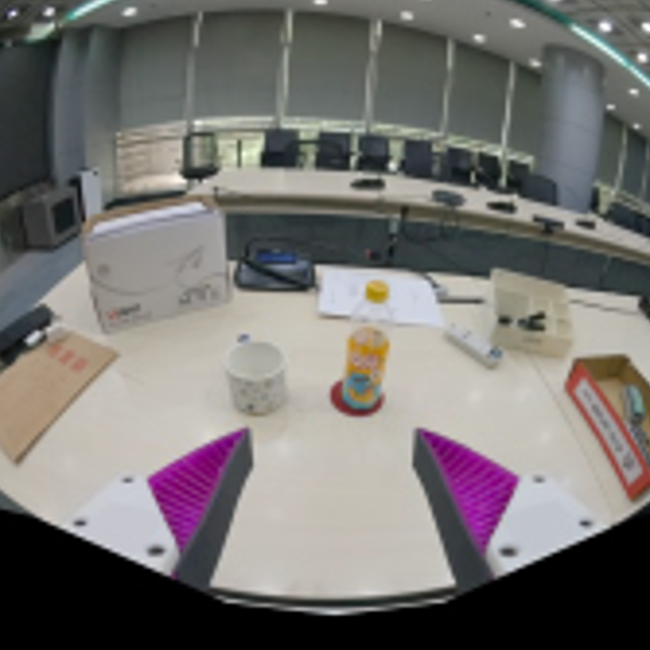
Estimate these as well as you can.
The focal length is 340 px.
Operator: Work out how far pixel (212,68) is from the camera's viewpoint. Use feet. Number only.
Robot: 12.3
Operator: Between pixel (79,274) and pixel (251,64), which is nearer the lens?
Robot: pixel (79,274)
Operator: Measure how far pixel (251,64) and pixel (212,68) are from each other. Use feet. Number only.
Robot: 2.0
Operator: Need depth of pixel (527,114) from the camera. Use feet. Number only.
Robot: 15.7
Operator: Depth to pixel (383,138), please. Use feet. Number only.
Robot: 15.2
